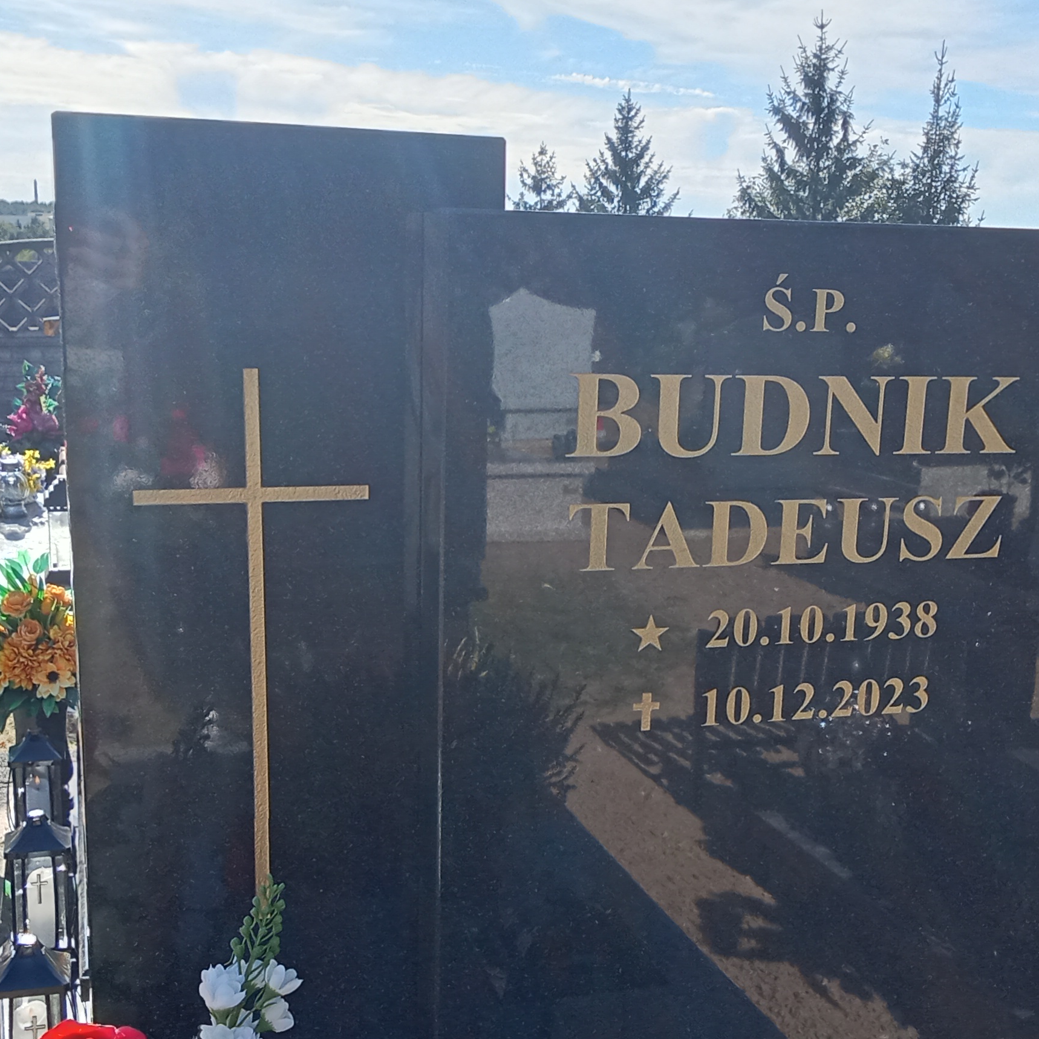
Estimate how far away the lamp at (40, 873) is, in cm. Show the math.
Edges: (40, 809), (45, 950)
Real size ≈ 24.1 cm
Size in the image = √((45 - 40)² + (950 - 809)²) = 141 px
Focal length ≈ 1540 px
Depth = focal length × real size / size in the image = 1540 × 24.1 / 141 = 263.2 cm
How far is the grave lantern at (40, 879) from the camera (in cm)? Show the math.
Edges: (39, 808), (45, 949)
Real size ≈ 23.9 cm
Size in the image = √((45 - 39)² + (949 - 808)²) = 141 px
Depth = focal length × real size / size in the image = 1540 × 23.9 / 141 = 261.0 cm
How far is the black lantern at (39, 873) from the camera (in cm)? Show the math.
Edges: (41, 809), (45, 951)
Real size ≈ 24.1 cm
Size in the image = √((45 - 41)² + (951 - 809)²) = 142 px
Depth = focal length × real size / size in the image = 1540 × 24.1 / 142 = 261.4 cm
